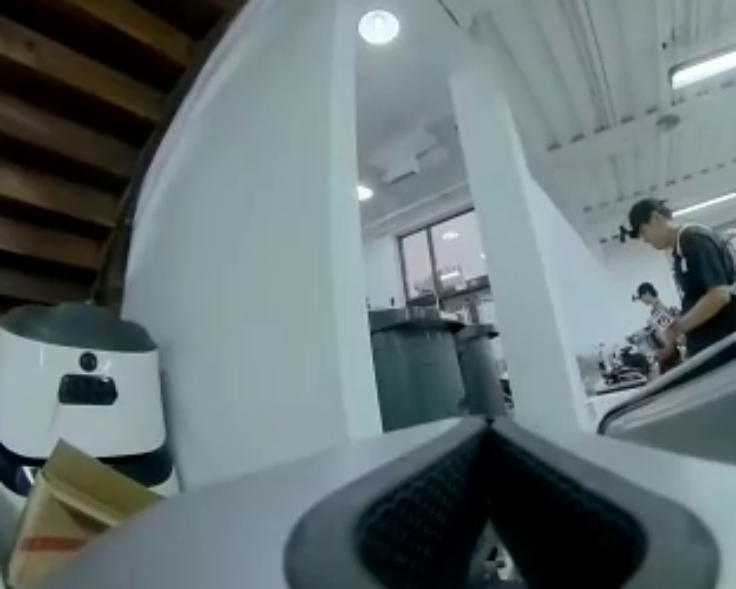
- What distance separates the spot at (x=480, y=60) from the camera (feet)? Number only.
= 5.0
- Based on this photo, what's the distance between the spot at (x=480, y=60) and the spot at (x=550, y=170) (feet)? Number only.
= 6.0
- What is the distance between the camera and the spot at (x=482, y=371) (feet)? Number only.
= 5.3
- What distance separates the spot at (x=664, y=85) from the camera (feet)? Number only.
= 5.7
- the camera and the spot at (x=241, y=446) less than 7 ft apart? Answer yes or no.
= yes
